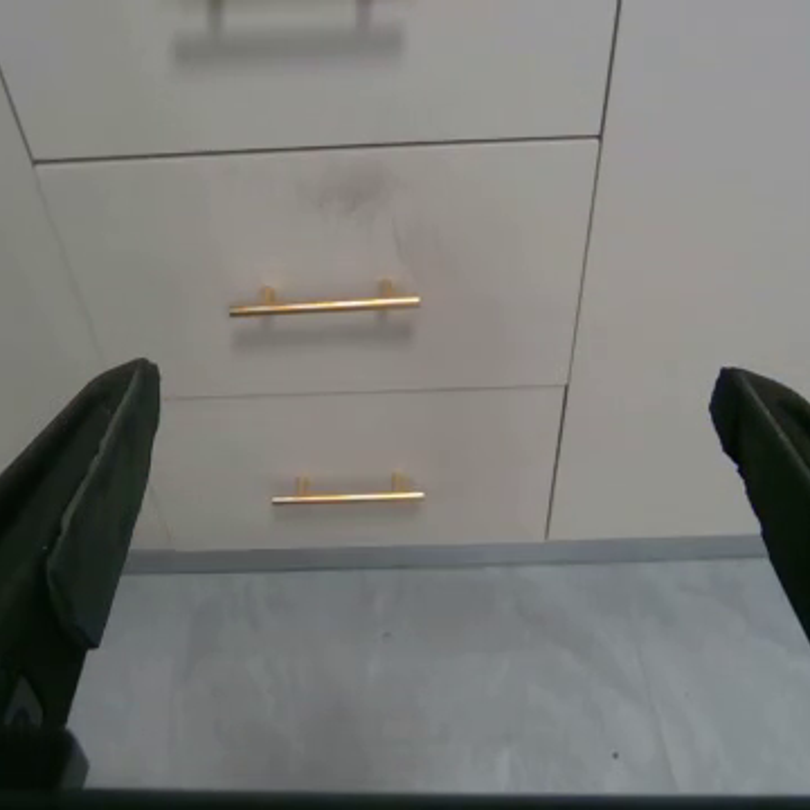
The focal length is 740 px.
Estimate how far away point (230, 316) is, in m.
0.580
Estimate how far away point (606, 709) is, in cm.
74.6
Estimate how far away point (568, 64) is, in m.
0.469
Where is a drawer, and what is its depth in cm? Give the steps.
Pixel: (145, 77)
Edges: (7, 79), (604, 79)
Apparent span = 604 − 7 = 597 px
Physical span ≈ 38.9 cm
Distance = focal length × physical span / apparent span = 740 × 38.9 / 597 = 48.2 cm
